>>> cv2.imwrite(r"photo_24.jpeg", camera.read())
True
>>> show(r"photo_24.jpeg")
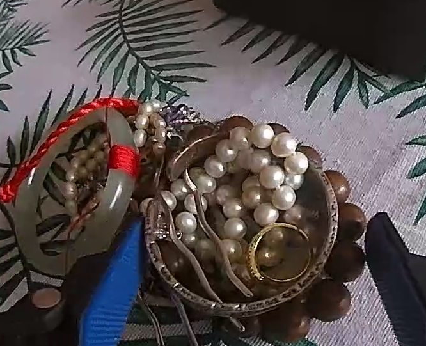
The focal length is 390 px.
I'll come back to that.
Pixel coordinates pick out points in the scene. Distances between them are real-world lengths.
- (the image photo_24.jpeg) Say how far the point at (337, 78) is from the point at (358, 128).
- 3.0 centimetres
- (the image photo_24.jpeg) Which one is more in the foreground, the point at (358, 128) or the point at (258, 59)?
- the point at (358, 128)
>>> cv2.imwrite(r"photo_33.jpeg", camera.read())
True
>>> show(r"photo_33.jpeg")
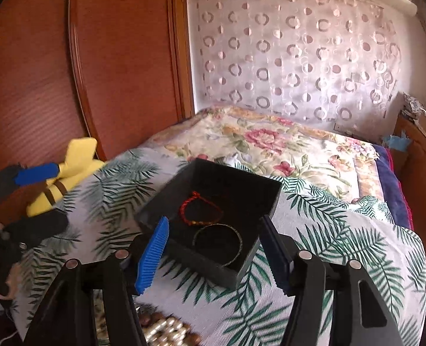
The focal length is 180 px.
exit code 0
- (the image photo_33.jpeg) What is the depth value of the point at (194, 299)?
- 15.6 centimetres
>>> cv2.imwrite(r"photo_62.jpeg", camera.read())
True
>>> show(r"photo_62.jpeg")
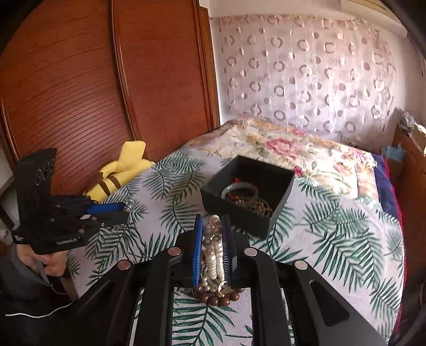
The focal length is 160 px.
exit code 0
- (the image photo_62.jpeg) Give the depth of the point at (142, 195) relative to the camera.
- 36.5 centimetres
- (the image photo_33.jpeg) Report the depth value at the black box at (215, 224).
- 22.3 centimetres
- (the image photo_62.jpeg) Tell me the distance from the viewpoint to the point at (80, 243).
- 11.9 centimetres
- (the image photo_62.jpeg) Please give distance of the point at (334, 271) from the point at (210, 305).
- 18.6 centimetres
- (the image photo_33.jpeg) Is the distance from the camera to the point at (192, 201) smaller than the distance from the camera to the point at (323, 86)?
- yes
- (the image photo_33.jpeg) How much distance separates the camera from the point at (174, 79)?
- 115.0 centimetres
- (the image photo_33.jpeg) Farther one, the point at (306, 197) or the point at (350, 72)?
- the point at (350, 72)
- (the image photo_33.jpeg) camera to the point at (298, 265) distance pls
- 7.0 centimetres
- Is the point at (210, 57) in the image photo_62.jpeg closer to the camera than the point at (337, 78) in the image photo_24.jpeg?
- no
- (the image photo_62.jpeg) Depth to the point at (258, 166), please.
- 32.1 centimetres
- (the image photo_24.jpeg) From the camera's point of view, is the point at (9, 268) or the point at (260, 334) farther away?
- the point at (9, 268)
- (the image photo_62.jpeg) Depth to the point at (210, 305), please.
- 16.8 centimetres
